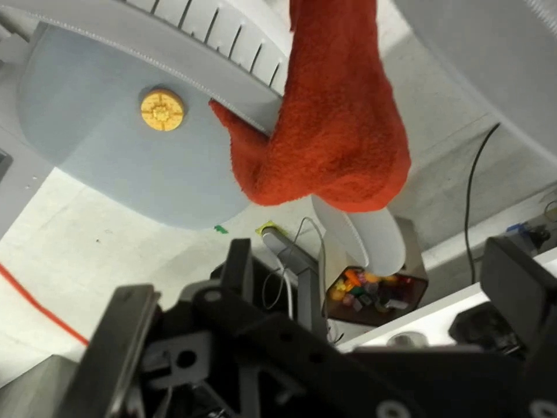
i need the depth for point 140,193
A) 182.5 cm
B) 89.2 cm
B
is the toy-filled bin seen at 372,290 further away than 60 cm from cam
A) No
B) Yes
B
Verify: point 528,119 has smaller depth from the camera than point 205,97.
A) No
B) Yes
B
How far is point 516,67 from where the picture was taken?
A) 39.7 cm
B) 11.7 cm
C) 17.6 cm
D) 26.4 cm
C
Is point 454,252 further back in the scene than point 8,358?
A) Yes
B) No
B
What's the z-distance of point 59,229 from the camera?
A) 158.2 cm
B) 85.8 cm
A
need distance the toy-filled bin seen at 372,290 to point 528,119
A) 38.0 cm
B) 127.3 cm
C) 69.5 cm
B
